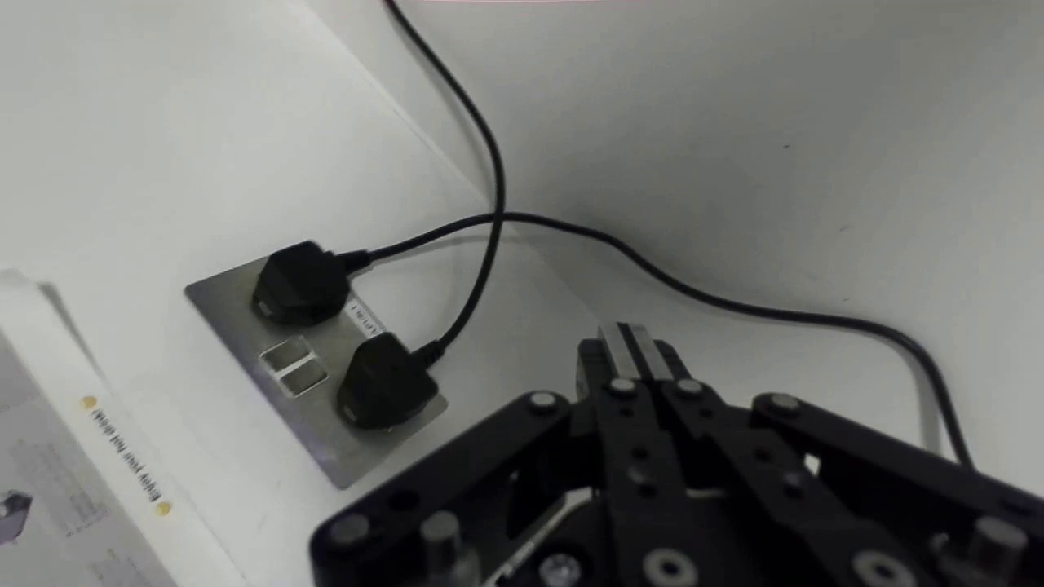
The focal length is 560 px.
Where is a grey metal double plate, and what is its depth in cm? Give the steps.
Location: (295, 359)
Opposite edges: (262, 391), (365, 308)
Span in pixels = sqrt((365 - 262)**2 + (391 - 308)**2) = 132 px
Physical span ~ 8.3 cm
Distance from the camera = focal length * physical span / span in pixels = 560 * 8.3 / 132 = 35.2 cm
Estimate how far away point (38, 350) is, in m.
0.265
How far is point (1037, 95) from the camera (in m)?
0.265
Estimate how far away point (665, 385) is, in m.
0.128
